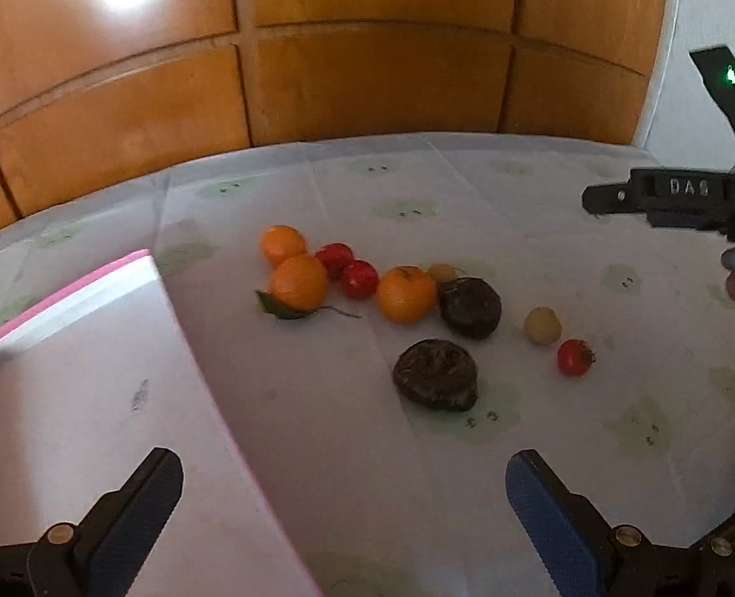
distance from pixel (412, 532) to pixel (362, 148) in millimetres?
433mm
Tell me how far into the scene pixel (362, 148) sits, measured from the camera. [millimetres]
470mm
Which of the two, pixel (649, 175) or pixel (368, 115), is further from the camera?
pixel (368, 115)
